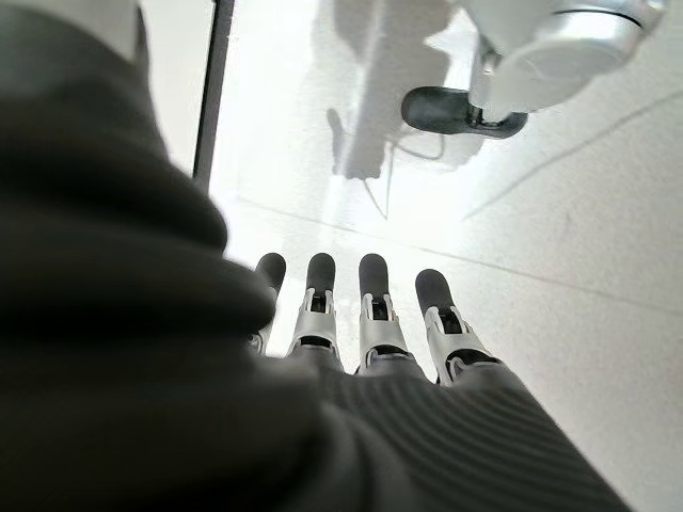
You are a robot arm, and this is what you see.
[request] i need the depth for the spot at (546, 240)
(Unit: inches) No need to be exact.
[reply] 19 in.
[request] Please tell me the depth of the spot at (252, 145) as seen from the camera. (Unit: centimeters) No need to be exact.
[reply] Roughly 56 cm.
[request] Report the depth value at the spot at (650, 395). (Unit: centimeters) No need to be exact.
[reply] It's roughly 50 cm from the lens.
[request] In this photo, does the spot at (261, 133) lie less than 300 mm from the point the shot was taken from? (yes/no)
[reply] no
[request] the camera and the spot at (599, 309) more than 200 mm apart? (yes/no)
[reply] yes
